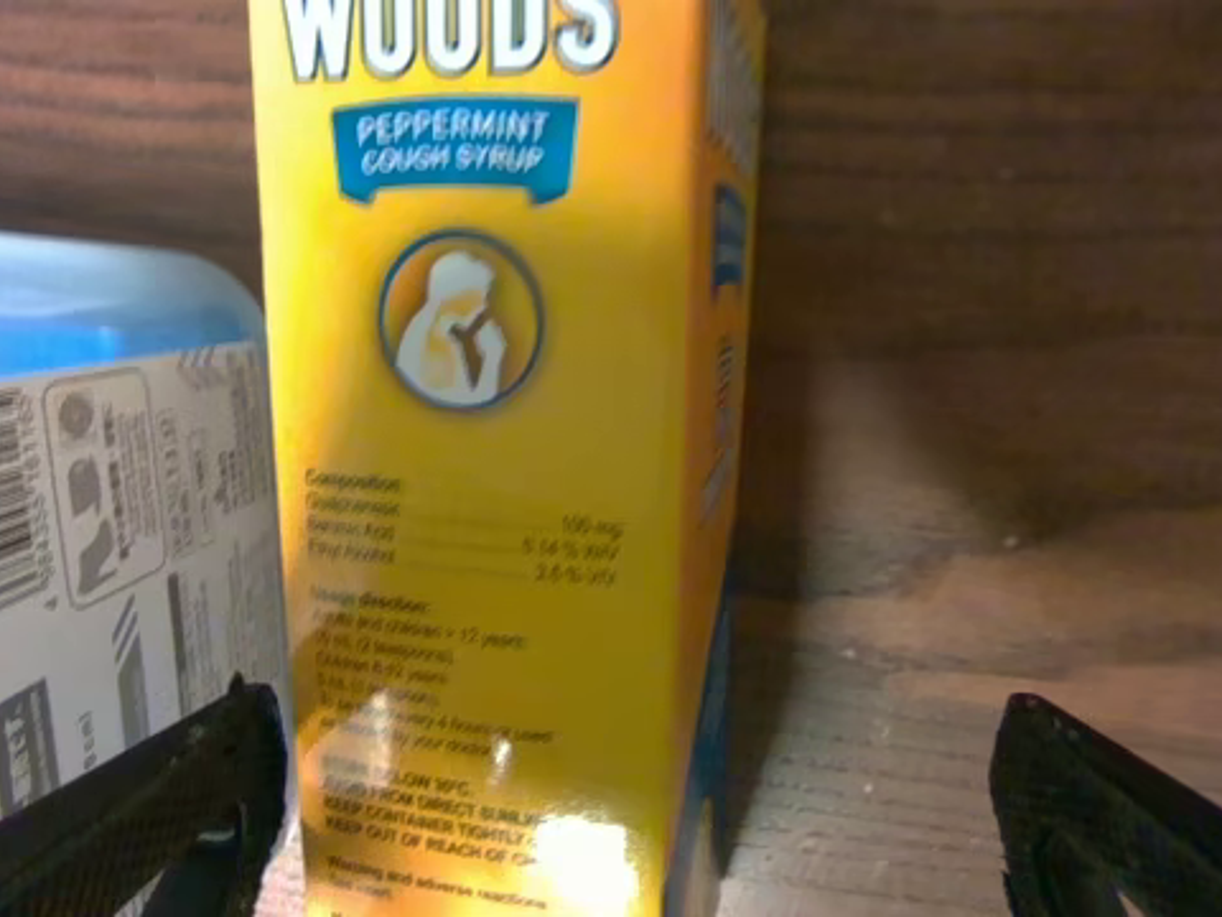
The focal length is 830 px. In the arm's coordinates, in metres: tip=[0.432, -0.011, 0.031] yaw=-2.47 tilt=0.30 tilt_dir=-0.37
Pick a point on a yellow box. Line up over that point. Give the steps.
Yellow box: at (510, 138)
Where the gripper would land: (635, 758)
Offset right in the image ≈ -0.008 m
Offset up in the image ≈ 0.065 m
Image right, in the arm's axes = (cos(yaw), sin(yaw)) = (cos(-2.47), sin(-2.47)) = (-0.783, -0.622)
Image up, in the arm's axes = (-sin(yaw), cos(yaw)) = (0.622, -0.783)
Move = offset right * image right + offset up * image up = -0.008 * (-0.783, -0.622) + 0.065 * (0.622, -0.783) = (0.047, -0.046) m
Goal = tip + move = (0.432, -0.011) + (0.047, -0.046) = (0.479, -0.057) m
Distance to move = sqrt(0.047^2 + (-0.046)^2) = 0.066 m
Lined up to begin with (within 0.02 m)? 0.066 >= 0.02, so no
